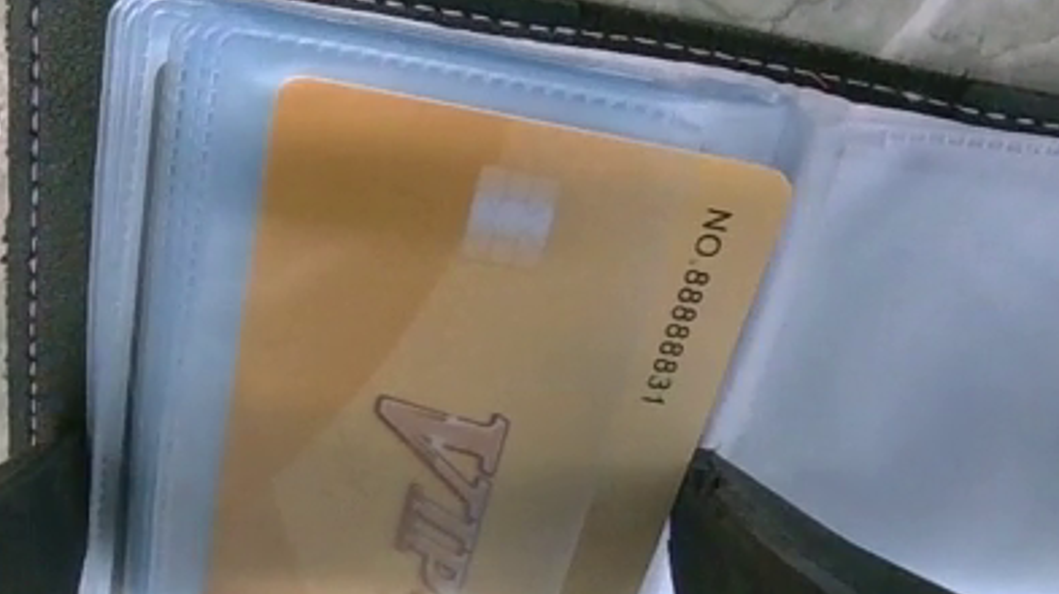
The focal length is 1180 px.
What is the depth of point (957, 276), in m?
0.13
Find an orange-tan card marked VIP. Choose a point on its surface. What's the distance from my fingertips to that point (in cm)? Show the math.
Where the fingertips would meet: pixel (367, 469), depth ~ 14.9 cm
Orange-tan card marked VIP: pixel (506, 265), depth ~ 12.6 cm
Forward = object depth - fingertip depth = 12.6 - 14.9 = -2.3 cm
Right of the fingertips ~ 1.6 cm
Down from the fingertips ~ -2.5 cm
Distance = sqrt(forward**2 + right**2 + down**2) = sqrt((-2.3)**2 + 1.6**2 + (-2.5)**2) = 3.8 cm
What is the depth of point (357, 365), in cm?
13.2
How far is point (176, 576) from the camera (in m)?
0.15
